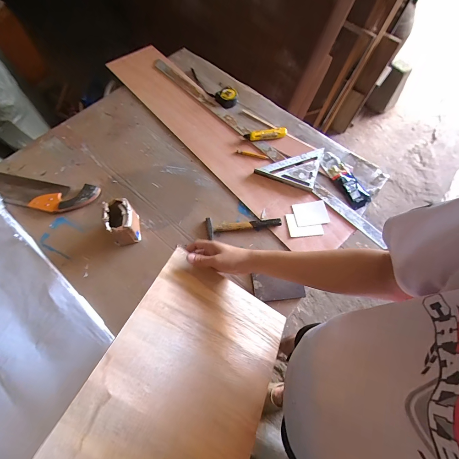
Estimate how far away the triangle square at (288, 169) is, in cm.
81.4
